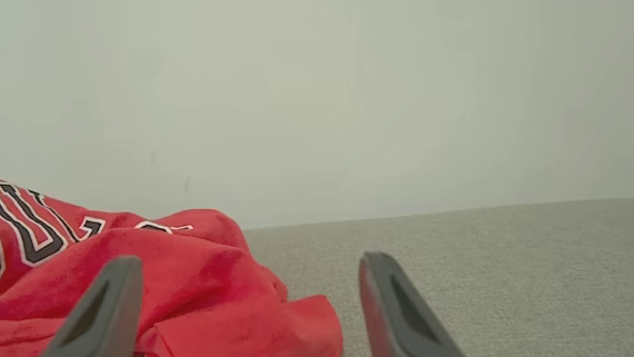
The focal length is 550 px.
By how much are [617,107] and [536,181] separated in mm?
112

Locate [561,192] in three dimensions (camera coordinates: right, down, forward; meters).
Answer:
(0.281, 0.019, 0.649)

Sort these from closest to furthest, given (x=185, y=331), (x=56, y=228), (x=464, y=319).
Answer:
(x=185, y=331)
(x=56, y=228)
(x=464, y=319)

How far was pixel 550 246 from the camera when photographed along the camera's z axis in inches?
16.35

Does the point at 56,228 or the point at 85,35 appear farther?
the point at 85,35

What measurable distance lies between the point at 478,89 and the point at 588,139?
0.139m

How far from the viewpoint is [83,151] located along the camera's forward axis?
617 mm

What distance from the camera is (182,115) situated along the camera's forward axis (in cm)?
61.2

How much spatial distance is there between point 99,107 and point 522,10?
0.461 meters

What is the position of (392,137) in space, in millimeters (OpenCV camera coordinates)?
(84, -44, 628)

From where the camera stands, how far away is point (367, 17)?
595 millimetres

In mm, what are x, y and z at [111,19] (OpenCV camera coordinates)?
(-217, -167, 584)

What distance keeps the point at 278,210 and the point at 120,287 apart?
0.549 metres

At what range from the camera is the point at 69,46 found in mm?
588

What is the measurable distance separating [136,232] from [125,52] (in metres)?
0.382

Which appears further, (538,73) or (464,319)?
(538,73)

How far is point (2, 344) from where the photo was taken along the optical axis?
0.214 metres

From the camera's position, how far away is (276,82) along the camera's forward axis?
60.8 cm

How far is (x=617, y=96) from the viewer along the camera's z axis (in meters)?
0.624

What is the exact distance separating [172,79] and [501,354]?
0.453 metres

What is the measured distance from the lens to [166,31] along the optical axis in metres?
0.590

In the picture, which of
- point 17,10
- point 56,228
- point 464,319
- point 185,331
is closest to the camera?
point 185,331

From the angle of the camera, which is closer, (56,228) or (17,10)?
(56,228)
